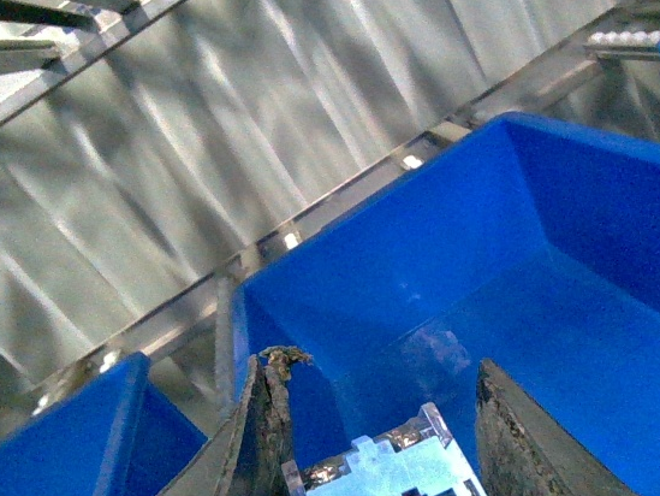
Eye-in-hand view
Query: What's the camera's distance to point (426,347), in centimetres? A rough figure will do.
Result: 51
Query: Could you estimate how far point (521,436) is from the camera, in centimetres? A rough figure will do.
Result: 7
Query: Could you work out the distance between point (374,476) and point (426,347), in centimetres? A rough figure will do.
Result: 44
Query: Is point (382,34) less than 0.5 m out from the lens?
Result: No.
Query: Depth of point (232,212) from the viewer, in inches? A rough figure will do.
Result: 36
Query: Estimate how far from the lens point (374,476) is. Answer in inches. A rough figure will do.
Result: 3
